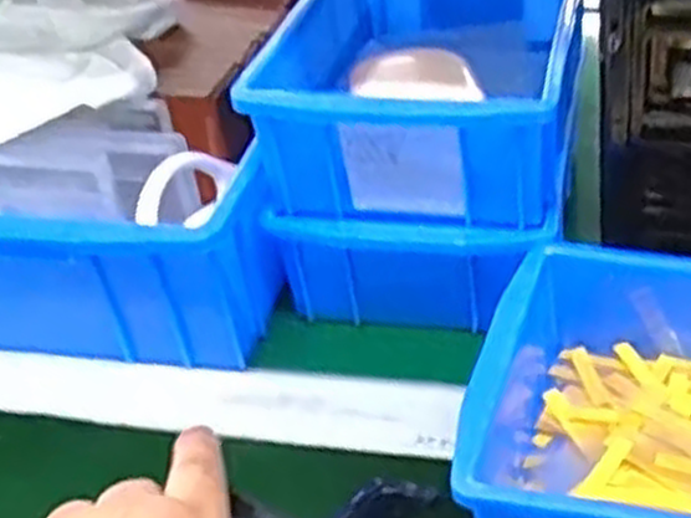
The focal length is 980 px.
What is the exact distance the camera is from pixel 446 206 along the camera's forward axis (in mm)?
418

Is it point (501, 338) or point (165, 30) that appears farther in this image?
point (165, 30)

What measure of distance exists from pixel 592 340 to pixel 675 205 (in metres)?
0.07

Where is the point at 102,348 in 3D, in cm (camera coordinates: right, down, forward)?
(-10.9, 4.1, 46.9)

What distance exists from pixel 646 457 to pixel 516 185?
12.4cm

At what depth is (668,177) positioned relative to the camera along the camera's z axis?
1.302 ft

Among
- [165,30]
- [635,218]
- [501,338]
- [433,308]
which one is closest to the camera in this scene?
[501,338]

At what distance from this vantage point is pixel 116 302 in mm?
442

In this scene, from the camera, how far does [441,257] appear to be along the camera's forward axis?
0.43 m

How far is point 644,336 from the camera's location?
15.83 inches

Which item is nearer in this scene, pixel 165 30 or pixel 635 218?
pixel 635 218

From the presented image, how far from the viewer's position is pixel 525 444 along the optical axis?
385 mm

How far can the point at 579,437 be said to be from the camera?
371 mm

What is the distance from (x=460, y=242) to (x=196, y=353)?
0.13 m

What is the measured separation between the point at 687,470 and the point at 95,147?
11.84 inches

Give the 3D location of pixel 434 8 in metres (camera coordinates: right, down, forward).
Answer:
(0.051, -0.141, 0.559)

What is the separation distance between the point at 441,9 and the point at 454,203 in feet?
0.60

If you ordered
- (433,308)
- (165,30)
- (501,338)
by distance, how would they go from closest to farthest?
(501,338)
(433,308)
(165,30)

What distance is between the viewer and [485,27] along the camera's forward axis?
0.55 metres

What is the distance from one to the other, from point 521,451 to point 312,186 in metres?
0.14

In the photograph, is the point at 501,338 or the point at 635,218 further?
the point at 635,218

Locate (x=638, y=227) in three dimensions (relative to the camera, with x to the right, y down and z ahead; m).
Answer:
(0.126, -0.014, 0.411)

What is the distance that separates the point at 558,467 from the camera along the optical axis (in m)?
0.37
